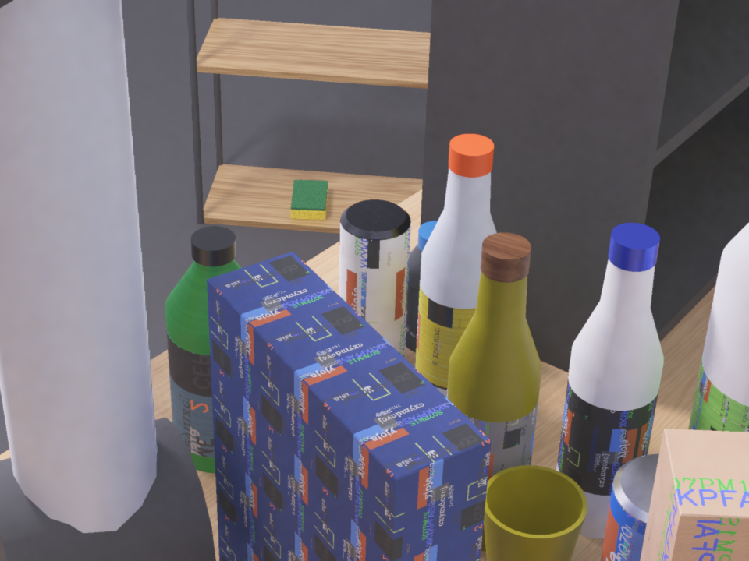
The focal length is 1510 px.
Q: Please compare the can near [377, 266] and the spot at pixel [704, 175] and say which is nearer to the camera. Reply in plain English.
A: The can near [377, 266] is the nearer one.
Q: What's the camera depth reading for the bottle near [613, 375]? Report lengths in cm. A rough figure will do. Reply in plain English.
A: Looks like 97 centimeters.
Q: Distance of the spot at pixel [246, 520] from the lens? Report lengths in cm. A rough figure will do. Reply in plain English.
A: Approximately 90 centimeters.
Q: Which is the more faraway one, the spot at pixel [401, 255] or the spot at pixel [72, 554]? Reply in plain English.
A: I think the spot at pixel [401, 255].
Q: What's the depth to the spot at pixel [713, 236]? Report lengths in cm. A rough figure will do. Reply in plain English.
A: Depth: 134 centimeters.
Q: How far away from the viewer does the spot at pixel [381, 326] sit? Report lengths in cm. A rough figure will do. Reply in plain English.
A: Looks like 116 centimeters.
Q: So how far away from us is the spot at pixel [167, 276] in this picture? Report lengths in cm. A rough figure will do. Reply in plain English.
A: Around 238 centimeters.
